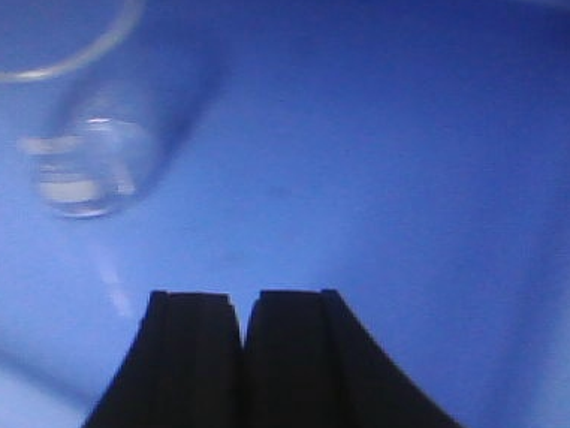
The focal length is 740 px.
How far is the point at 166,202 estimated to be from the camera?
0.248 metres

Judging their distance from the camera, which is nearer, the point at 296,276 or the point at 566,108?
the point at 296,276

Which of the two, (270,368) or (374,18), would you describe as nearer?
(270,368)

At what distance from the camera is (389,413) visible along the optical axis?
0.265ft

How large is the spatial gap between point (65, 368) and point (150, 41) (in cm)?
13.8

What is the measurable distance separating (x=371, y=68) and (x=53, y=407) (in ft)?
0.543

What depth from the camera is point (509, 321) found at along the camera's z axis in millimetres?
219

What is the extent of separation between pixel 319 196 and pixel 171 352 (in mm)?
159

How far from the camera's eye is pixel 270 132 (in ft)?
0.867

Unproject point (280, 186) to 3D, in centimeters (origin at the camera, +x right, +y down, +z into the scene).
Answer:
(-0.1, -0.9, 25.1)

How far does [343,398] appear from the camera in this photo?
0.086 metres

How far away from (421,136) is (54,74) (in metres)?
0.126

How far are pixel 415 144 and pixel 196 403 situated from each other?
18.8 cm

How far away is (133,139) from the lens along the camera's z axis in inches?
9.93

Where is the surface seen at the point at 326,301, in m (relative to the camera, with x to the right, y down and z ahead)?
(0.006, 0.012, 0.107)

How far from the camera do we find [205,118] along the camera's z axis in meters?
0.269

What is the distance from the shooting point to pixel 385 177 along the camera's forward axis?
0.252 metres

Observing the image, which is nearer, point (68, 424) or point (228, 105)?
point (68, 424)

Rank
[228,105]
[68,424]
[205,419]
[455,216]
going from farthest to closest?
[228,105] → [455,216] → [68,424] → [205,419]

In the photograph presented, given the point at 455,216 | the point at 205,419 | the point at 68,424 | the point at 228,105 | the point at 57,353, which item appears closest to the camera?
the point at 205,419

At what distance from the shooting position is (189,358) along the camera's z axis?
3.63 inches

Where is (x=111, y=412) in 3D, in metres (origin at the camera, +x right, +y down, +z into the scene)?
(-0.019, 0.022, 0.083)

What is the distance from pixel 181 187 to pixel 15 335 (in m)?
0.071
